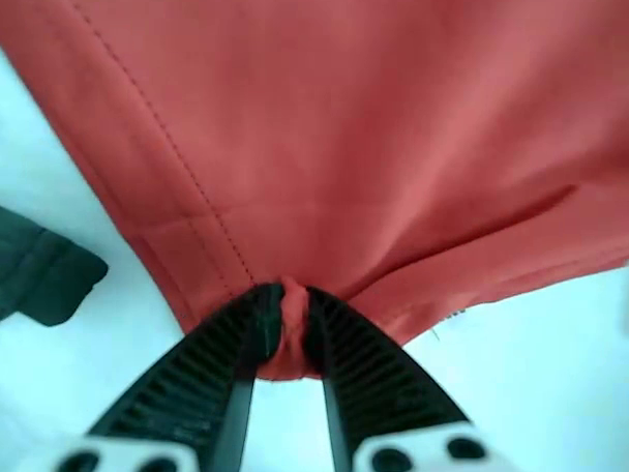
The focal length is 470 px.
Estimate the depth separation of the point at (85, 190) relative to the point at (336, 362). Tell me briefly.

Approximately 2.4 centimeters.

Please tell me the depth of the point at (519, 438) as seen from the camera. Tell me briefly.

Depth: 17.7 centimeters.

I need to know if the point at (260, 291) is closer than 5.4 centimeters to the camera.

No.

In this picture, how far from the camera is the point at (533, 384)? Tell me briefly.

Its depth is about 16.5 centimeters.

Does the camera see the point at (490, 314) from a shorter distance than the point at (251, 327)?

No.

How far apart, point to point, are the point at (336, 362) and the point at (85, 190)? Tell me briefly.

approx 8.0 centimeters

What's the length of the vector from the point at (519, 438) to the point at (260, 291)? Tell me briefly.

~12.3 centimeters

